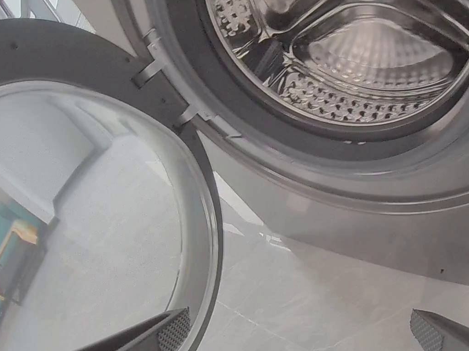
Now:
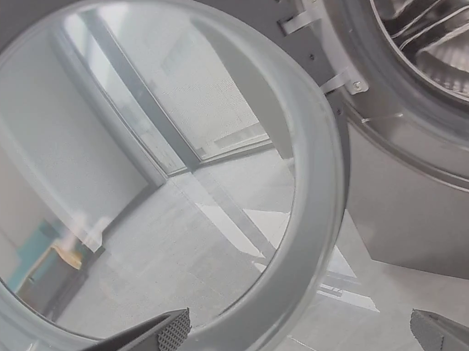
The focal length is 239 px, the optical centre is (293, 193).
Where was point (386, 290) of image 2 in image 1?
[283, 257]
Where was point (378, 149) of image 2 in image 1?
[238, 158]
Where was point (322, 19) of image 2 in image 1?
[167, 66]
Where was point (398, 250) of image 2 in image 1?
[287, 227]
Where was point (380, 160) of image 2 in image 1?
[243, 166]
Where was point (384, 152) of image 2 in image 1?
[242, 161]
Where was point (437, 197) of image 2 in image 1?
[292, 196]
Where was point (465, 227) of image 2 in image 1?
[322, 219]
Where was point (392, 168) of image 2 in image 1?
[254, 172]
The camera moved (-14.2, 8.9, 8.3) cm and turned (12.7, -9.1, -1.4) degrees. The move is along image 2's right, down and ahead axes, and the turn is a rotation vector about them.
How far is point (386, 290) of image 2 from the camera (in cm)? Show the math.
Same point in image 1: (283, 257)
Lens distortion: too large to triangulate
Estimated depth ≈ 48.3 cm
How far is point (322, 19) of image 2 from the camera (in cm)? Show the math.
Same point in image 1: (167, 66)
Lens distortion: too large to triangulate
Estimated depth ≈ 22.8 cm
